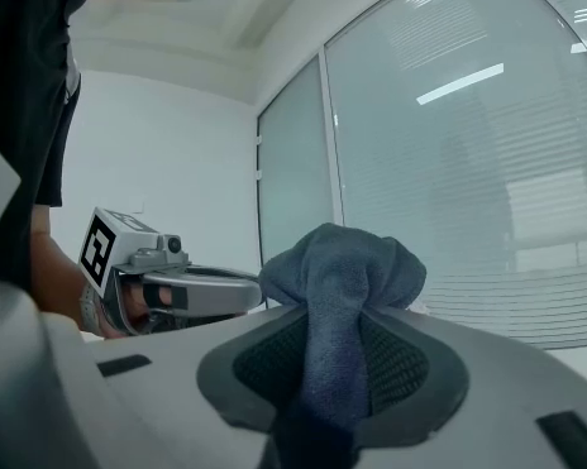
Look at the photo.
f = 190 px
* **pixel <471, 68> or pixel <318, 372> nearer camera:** Pixel <318, 372>
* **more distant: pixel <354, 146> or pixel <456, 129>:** Pixel <354, 146>
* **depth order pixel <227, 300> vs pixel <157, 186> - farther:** Pixel <157, 186>
